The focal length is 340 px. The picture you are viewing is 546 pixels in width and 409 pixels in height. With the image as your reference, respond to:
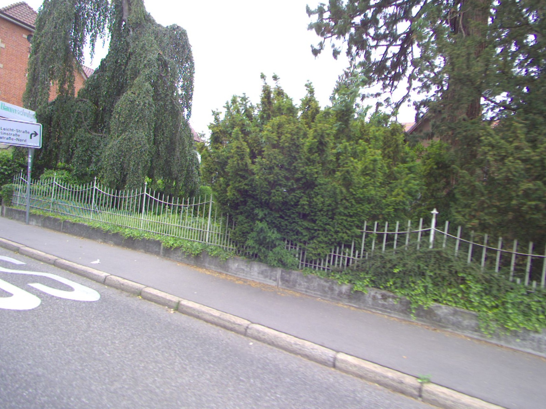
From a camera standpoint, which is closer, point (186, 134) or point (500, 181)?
point (500, 181)

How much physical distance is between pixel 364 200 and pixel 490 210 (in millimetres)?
1764

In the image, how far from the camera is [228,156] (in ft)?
22.0

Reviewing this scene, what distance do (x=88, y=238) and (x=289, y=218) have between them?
20.7ft

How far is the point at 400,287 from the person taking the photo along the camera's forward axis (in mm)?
5244

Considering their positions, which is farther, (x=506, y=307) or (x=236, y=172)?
(x=236, y=172)

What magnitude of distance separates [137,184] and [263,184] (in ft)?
24.7

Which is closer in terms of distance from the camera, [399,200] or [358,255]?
[399,200]

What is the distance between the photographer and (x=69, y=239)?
9.19 metres

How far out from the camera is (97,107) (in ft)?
55.5

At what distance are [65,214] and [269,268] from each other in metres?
7.68

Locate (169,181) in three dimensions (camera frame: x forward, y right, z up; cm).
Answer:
(1545, -477, 99)

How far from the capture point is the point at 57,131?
690 inches

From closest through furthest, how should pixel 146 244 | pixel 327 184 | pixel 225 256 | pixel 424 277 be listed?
pixel 424 277, pixel 327 184, pixel 225 256, pixel 146 244

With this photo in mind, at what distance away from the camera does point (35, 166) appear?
17.4m

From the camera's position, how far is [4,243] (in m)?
7.75

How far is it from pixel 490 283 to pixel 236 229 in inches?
174

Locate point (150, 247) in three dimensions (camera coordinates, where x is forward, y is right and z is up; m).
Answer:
(8.08, -2.95, -1.01)

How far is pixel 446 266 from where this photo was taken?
4.96 meters

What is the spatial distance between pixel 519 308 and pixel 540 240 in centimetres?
163

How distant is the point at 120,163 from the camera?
1422cm

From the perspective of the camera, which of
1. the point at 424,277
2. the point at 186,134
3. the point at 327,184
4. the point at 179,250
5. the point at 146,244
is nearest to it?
the point at 424,277

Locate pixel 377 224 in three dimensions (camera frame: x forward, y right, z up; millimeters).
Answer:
(5839, 1819, -329)
